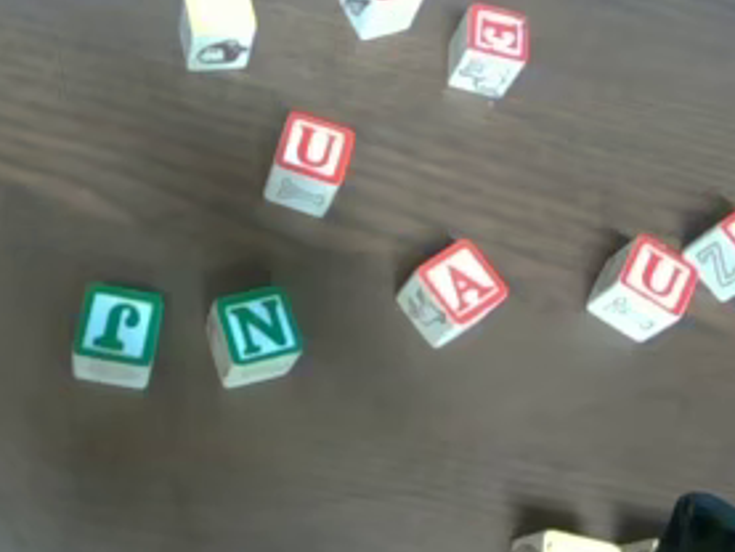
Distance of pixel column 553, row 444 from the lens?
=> I'd estimate 38.3 cm.
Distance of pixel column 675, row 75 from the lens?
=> I'd estimate 48.9 cm.
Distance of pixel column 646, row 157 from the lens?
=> I'd estimate 46.0 cm.
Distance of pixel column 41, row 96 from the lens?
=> I'd estimate 38.0 cm.
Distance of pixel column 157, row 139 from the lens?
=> I'd estimate 38.8 cm.
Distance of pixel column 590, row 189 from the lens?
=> I'd estimate 44.3 cm.
